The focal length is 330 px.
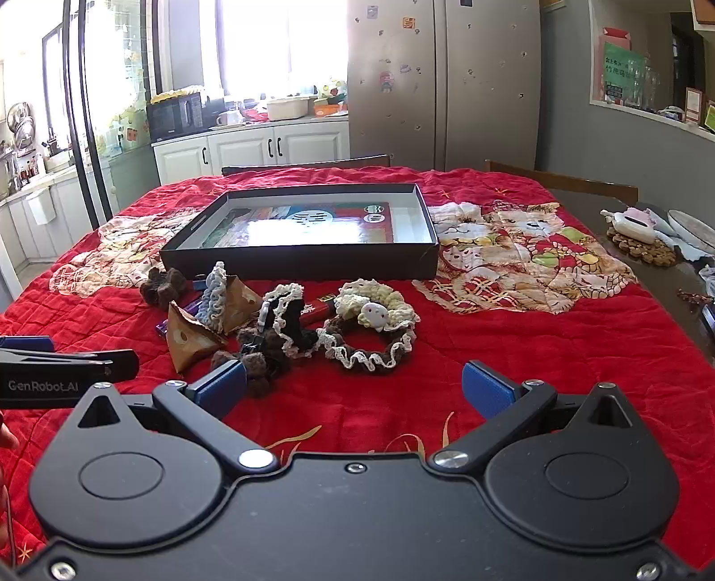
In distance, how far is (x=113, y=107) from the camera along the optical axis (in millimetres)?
1548

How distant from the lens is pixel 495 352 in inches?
9.85

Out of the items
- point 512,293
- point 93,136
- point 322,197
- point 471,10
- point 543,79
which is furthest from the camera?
point 93,136

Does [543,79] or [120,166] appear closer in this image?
[543,79]

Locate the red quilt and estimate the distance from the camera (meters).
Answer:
(536,349), 0.248 meters

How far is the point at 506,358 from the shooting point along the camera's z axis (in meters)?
0.244

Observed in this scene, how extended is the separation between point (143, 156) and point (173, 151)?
26.8 centimetres

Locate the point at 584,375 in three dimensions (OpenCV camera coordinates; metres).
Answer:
(0.186, 0.076, 0.216)

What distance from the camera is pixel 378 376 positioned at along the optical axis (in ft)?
0.778

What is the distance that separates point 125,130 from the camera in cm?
168.8

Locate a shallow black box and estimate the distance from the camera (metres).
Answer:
(312,261), 0.341 metres

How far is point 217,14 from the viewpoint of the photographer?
171.1 centimetres

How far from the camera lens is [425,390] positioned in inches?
8.85

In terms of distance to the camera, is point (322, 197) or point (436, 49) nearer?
point (322, 197)

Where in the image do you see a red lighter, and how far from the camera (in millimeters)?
(318, 307), 301 millimeters

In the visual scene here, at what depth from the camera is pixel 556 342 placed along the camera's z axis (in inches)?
9.90

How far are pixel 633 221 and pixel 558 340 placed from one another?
408 millimetres

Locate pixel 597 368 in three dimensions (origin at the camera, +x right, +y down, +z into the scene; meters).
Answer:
(0.204, 0.074, 0.219)

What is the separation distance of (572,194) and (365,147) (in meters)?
1.019

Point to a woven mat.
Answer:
[645, 251]

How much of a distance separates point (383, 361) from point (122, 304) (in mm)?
313

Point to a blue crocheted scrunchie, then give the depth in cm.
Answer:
[214,291], 26.4 cm
